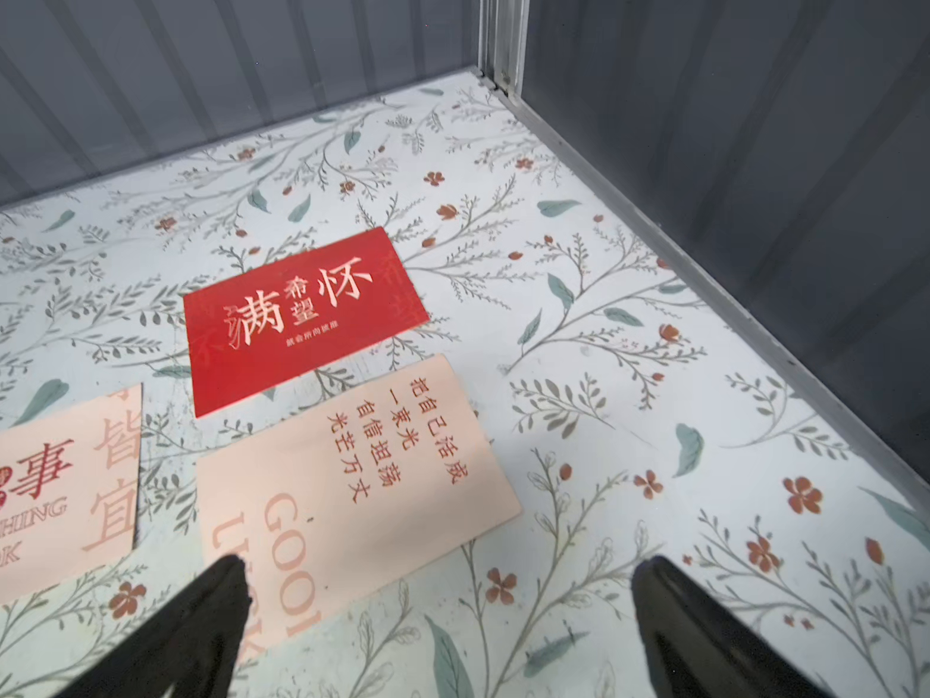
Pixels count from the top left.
The red postcard at pixel (315, 306), length end to end, in cm?
14 centimeters
please estimate depth for the pale peach postcard at pixel (13, 512)
Answer in cm.
20 centimeters
